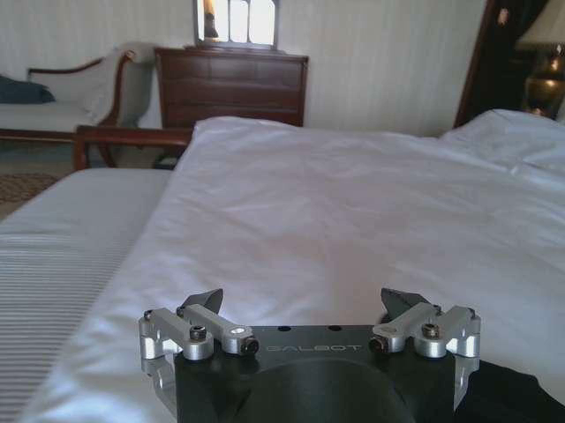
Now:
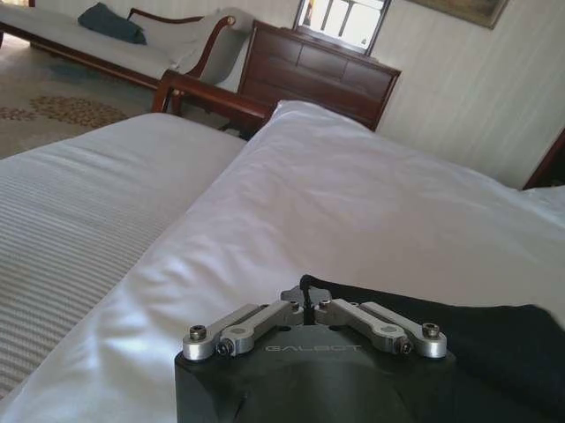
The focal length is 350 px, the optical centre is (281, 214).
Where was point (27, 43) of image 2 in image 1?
out of view
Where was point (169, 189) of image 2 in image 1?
[107, 244]
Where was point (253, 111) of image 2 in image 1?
[176, 140]
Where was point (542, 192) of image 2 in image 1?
[456, 132]
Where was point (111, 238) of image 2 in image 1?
[57, 312]
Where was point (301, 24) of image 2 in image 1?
[203, 38]
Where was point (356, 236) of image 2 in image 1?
[271, 240]
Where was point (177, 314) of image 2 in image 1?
[102, 370]
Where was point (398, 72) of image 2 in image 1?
[306, 58]
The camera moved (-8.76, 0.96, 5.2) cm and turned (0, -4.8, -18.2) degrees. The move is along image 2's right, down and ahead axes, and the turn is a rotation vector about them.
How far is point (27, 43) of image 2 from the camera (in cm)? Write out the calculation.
Match in image 1: out of view, so can't triangulate
Estimated depth ≈ 316.4 cm
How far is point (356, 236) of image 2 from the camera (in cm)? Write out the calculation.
Match in image 1: (271, 240)
Lens distortion: small
Without the rotation = (271, 240) rotated by (0, 4.8, 18.2) degrees = (292, 240)
Shift in x = 292 - 356 = -64 px
Pixels from centre = 292 - 281 = 11 px
Depth = (focal length · move right - pixels from centre · move ahead) / shift = (350 · (-8.76) - 11 · 5.2) / (-64) = (-3066 - 57.2) / (-64) = -3123.2 / (-64) = 48.8 cm
